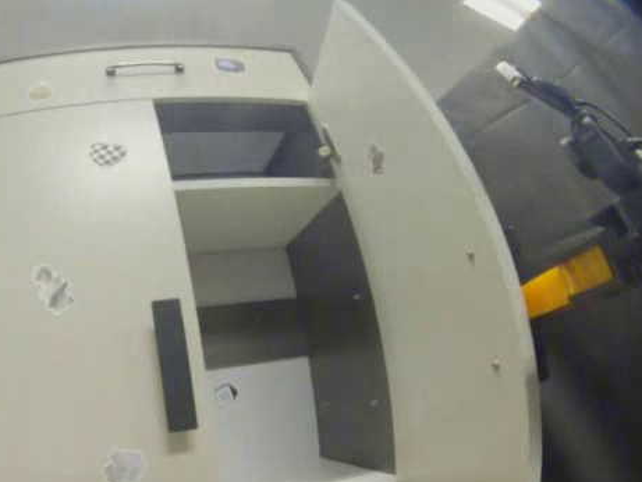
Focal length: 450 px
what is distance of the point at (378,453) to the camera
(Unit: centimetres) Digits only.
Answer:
58.4
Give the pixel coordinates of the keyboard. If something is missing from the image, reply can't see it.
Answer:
can't see it
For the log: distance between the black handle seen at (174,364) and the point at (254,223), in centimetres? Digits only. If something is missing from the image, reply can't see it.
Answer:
37.8
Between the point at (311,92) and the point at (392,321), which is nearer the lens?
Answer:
point at (392,321)
